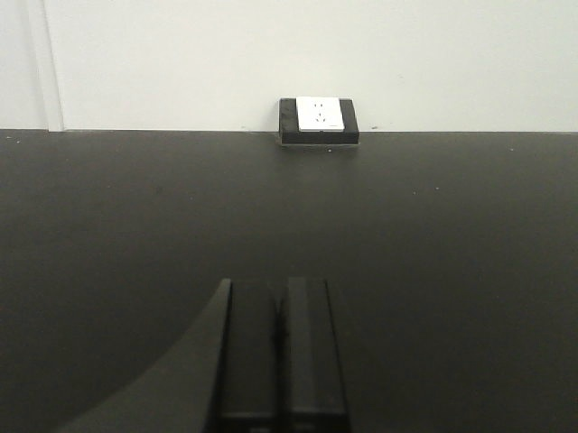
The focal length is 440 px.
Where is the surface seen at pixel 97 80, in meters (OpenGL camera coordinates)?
(-0.330, 0.213, -0.820)

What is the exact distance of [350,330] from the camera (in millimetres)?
96

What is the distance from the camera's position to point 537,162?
2.486ft

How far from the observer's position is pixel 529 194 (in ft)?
2.10

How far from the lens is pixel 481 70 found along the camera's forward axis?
883 millimetres

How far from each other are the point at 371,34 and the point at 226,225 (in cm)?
51.4

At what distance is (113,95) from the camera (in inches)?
32.90

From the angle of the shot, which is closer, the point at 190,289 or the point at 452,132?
the point at 190,289

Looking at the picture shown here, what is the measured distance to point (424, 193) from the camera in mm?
629

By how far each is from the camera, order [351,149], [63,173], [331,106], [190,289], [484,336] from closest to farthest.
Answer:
[484,336] → [190,289] → [63,173] → [351,149] → [331,106]

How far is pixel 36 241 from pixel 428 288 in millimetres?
407

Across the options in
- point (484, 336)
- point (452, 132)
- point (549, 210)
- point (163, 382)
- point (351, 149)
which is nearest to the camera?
point (163, 382)

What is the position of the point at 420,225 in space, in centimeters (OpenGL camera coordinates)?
(17.4, -3.6, -54.0)

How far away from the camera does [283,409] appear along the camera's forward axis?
76 mm

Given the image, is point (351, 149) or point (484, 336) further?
point (351, 149)

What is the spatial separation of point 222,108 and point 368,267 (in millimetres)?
523

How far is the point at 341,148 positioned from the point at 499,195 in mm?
276

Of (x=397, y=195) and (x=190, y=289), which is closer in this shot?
(x=190, y=289)

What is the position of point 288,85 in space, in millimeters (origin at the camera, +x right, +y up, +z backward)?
(22, 216, -861)

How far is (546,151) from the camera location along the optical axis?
816 mm

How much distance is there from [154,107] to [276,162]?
288mm

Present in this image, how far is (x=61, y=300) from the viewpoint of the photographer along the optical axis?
0.39 m

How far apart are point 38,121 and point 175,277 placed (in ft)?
1.93
